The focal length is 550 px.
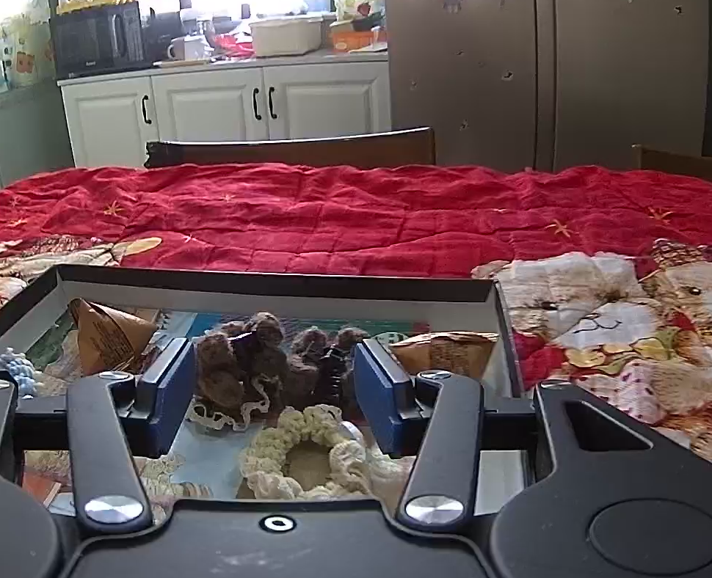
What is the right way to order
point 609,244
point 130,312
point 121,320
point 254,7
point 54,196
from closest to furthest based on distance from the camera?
point 121,320
point 130,312
point 609,244
point 54,196
point 254,7

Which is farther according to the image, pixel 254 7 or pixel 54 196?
pixel 254 7

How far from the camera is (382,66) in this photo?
168.0 cm

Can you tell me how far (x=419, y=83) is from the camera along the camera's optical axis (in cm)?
134.9

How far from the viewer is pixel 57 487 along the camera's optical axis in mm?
228

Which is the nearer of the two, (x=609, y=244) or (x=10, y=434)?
(x=10, y=434)

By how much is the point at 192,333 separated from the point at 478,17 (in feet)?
3.97

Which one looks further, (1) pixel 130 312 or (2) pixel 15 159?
(2) pixel 15 159

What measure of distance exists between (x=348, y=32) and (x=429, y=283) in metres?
1.71

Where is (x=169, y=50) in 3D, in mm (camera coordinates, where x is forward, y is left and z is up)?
(1898, 717, 925)

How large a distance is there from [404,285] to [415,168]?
0.31 m

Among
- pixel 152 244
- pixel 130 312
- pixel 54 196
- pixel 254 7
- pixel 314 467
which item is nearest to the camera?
pixel 314 467

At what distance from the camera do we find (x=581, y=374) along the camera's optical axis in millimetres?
303

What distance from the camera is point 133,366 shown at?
31.8 cm

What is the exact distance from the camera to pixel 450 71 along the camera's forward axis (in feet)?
4.33

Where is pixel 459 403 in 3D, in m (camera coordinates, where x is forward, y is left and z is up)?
(0.091, -0.018, -0.020)

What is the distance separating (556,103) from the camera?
51.40 inches

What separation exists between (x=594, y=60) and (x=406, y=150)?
821mm

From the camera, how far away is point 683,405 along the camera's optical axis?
10.70 inches

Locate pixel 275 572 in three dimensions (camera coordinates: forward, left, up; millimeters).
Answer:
(51, 7, -30)

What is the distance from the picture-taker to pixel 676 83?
1.21 meters

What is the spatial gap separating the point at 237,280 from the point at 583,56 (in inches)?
49.12

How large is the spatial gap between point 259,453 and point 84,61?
2154 millimetres
